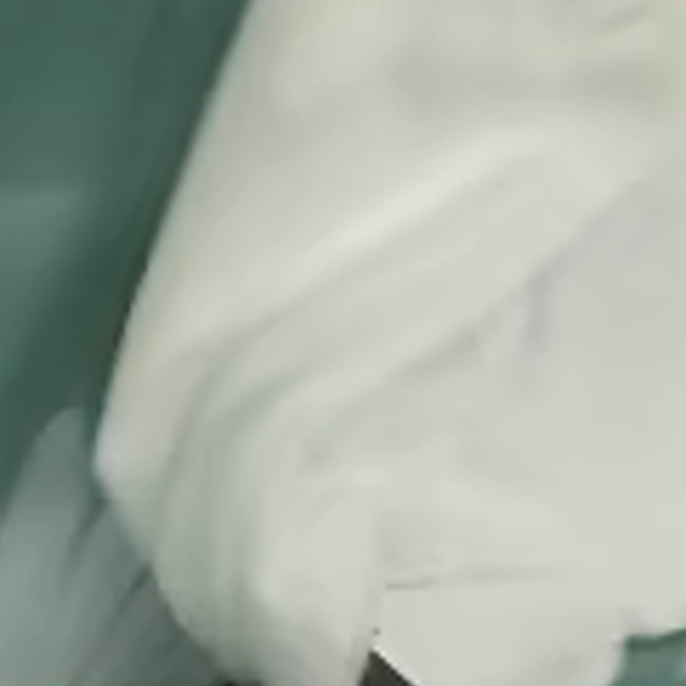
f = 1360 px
Prompt: Can you tell how far the spot at pixel <246, 93> is from the camera? (in m) Answer in JSON.
Response: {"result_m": 0.19}

Prompt: Can you tell how far the spot at pixel <263, 42> is from the camera? (in m) Answer in JSON.
Response: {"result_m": 0.19}

Prompt: Can you tell how far the spot at pixel <133, 25> is from the camera? (in m) Answer in JSON.
Response: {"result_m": 0.17}

Prompt: Can you tell how far the spot at pixel <110, 394> is from the camera? (in m) Answer in JSON.
Response: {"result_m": 0.19}

Prompt: Can you tell how far the spot at pixel <167, 59> is from the camera? (in m) Answer in JSON.
Response: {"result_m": 0.18}

Prompt: Can you tell how far the spot at pixel <104, 422> is from the camera? (in m) Answer in JSON.
Response: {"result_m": 0.19}

